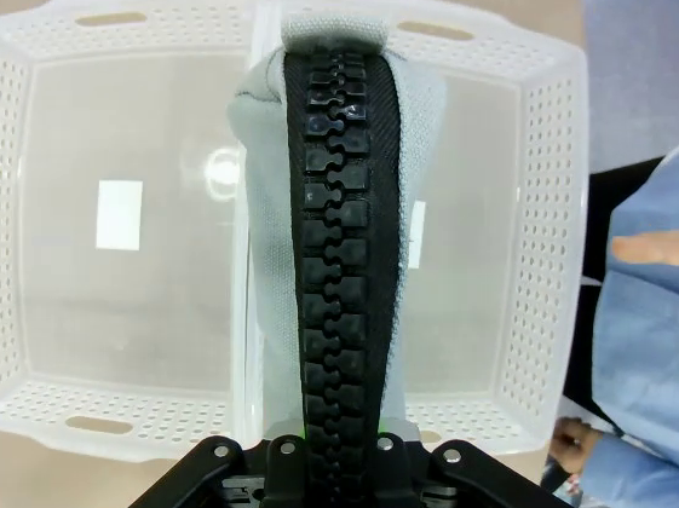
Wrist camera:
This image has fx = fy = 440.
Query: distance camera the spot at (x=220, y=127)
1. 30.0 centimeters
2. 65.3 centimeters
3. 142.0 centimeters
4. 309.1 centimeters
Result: 1.
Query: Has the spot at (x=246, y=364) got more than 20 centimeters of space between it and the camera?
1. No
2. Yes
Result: 2.
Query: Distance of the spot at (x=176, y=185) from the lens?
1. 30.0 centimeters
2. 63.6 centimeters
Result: 1.
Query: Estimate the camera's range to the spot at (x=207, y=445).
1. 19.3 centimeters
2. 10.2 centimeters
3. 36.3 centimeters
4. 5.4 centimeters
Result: 2.
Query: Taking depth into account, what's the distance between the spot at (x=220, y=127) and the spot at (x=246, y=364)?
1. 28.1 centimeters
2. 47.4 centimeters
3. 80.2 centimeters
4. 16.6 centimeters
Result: 4.
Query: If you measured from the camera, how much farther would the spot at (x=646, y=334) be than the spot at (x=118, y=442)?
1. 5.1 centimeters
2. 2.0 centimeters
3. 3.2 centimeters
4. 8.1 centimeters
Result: 4.
